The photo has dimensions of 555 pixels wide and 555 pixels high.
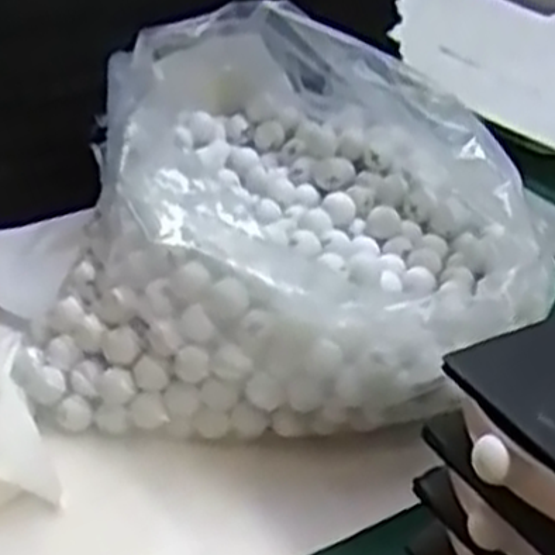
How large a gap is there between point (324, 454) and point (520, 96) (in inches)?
14.63

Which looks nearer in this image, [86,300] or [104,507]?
[104,507]

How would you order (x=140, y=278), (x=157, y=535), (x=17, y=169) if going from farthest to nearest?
(x=17, y=169)
(x=140, y=278)
(x=157, y=535)

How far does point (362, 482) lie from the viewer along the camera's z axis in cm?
45.8

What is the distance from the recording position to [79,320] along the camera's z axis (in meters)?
0.479

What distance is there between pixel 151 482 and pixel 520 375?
0.590ft

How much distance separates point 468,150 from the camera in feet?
1.555

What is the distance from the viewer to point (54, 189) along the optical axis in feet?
1.966

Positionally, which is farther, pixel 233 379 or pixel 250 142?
pixel 250 142

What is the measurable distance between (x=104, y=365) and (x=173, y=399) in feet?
0.114

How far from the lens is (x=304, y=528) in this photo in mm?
435

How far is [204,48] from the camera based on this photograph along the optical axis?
607 millimetres

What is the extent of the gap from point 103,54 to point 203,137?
6.9 cm

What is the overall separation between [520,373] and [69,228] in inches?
12.90

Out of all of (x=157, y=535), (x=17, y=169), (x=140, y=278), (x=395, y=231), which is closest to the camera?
(x=157, y=535)

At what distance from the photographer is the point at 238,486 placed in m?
0.456

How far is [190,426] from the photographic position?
46.8 centimetres

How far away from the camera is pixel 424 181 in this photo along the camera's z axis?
558mm

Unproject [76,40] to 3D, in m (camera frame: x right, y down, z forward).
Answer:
(-0.105, -0.124, 0.581)

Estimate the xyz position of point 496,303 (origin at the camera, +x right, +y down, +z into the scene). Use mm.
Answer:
(86, 10, 420)

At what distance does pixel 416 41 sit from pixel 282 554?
0.527m

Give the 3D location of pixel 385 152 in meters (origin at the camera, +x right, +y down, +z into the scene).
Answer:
(0.057, -0.066, 0.577)

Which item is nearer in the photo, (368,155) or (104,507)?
(104,507)
